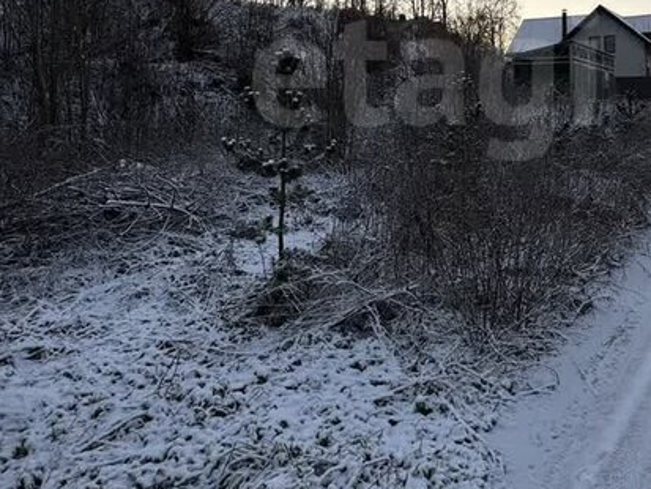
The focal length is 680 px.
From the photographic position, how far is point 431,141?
24.0ft

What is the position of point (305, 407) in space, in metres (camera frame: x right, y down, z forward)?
(-0.08, 0.91, 4.16)

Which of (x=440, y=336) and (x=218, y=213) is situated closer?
(x=440, y=336)

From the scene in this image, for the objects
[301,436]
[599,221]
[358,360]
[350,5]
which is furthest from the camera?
[350,5]

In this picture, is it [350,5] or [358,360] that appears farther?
[350,5]

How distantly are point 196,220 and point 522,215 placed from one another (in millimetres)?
3291

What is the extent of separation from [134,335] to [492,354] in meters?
2.46

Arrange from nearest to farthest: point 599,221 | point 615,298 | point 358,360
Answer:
point 358,360 < point 615,298 < point 599,221

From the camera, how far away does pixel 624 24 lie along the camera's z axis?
124ft

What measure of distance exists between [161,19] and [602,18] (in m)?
32.8

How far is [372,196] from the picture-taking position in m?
7.49

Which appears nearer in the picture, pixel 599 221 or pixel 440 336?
pixel 440 336

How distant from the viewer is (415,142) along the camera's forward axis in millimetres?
7590

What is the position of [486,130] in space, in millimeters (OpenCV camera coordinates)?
(1790, -1269, 7244)

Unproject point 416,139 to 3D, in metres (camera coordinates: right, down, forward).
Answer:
(1.07, -1.21, 7.63)

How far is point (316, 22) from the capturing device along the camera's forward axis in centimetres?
1740

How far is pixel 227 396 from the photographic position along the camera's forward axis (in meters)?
4.28

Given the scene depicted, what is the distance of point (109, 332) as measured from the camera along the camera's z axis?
5027 mm

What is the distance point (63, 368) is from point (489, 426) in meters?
2.57

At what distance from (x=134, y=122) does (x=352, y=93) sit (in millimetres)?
4106

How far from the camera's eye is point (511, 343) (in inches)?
198

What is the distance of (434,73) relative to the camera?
10.6 m

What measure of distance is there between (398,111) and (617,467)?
22.3ft
